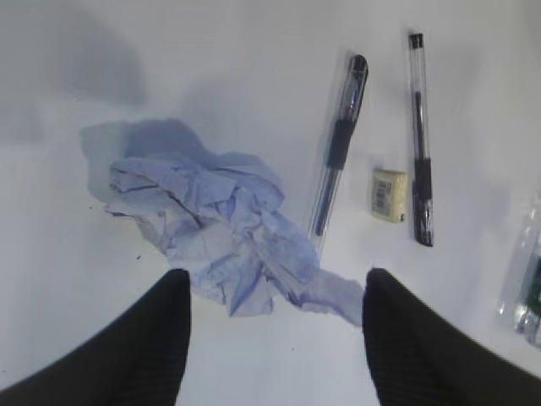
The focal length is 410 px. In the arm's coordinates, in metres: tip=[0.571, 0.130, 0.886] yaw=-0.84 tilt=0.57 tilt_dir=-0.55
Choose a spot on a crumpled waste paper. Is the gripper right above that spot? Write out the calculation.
Crumpled waste paper: pixel (212, 219)
Going straight down, the gripper lands at: (185, 226)
Offset right in the picture ≈ 0.012 m
Offset up in the picture ≈ 0.003 m
Picture right, in the arm's axes = (cos(yaw), sin(yaw)) = (cos(-0.84), sin(-0.84)) = (0.667, -0.745)
Picture up, in the arm's axes = (-sin(yaw), cos(yaw)) = (0.745, 0.667)
Move = offset right * picture right + offset up * picture up = 0.012 * (0.667, -0.745) + 0.003 * (0.745, 0.667) = (0.010, -0.007) m
New position = tip + move = (0.571, 0.130) + (0.010, -0.007) = (0.581, 0.123) m
Distance to move = sqrt(0.010^2 + (-0.007)^2) = 0.012 m
Lined up (within 0.02 m)? 0.012 < 0.02, so yes
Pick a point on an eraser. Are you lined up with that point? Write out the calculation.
Eraser: pixel (388, 194)
Going straight down, the gripper lands at: (185, 226)
Offset right in the picture ≈ 0.139 m
Offset up in the picture ≈ -0.004 m
Picture right, in the arm's axes = (cos(yaw), sin(yaw)) = (cos(-0.84), sin(-0.84)) = (0.667, -0.745)
Picture up, in the arm's axes = (-sin(yaw), cos(yaw)) = (0.745, 0.667)
Move = offset right * picture right + offset up * picture up = 0.139 * (0.667, -0.745) + (-0.004) * (0.745, 0.667) = (0.090, -0.106) m
New position = tip + move = (0.571, 0.130) + (0.090, -0.106) = (0.661, 0.024) m
Distance to move = sqrt(0.090^2 + (-0.106)^2) = 0.139 m
Lined up (within 0.02 m)? 0.139 >= 0.02, so no
